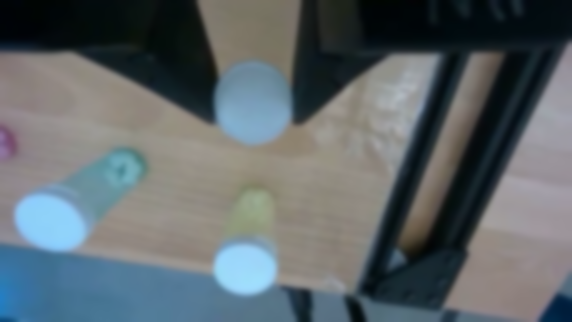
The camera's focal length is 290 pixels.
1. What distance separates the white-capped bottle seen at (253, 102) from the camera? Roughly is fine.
about 9 centimeters
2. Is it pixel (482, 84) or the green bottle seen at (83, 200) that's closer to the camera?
the green bottle seen at (83, 200)
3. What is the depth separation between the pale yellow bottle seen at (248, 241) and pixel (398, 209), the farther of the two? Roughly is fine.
about 9 centimeters
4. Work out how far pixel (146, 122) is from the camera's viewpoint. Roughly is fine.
about 16 centimeters
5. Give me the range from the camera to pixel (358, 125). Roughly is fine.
about 17 centimeters
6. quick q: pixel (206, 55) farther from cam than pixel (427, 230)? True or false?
false
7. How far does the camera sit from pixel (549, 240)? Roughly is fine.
about 24 centimeters
